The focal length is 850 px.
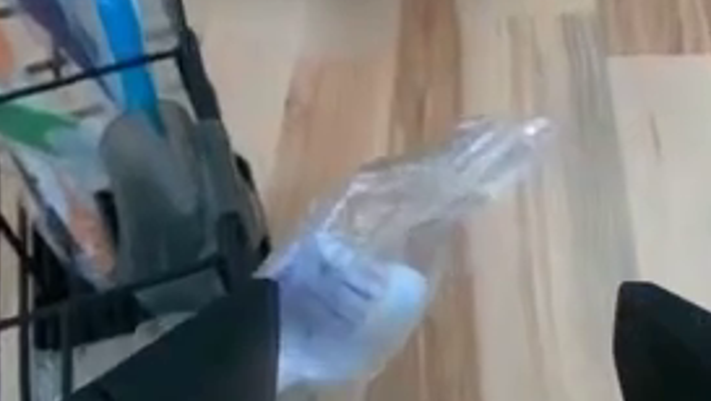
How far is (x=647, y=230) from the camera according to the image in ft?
0.95

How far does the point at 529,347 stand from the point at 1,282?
0.621ft

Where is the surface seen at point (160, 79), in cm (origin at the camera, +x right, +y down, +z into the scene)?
(-5.3, -3.3, 22.9)

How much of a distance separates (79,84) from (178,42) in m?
0.03

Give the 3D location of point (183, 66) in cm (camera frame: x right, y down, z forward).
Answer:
(-4.6, -3.6, 22.5)

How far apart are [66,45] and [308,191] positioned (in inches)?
4.72

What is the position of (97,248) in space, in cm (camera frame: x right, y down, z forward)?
(-8.4, 1.6, 27.8)

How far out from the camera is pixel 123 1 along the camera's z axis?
211 mm

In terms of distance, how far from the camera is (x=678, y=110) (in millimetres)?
322

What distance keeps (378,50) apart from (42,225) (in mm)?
161

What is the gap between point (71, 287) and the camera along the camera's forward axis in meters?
0.28

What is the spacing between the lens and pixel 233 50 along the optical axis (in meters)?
0.38

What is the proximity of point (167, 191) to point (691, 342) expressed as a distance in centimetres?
14.4

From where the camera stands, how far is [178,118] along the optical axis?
8.56 inches

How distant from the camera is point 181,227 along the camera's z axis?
0.663 ft

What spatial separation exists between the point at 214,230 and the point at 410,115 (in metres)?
0.16

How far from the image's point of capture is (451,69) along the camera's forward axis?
353 mm

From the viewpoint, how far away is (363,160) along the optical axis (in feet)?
1.07
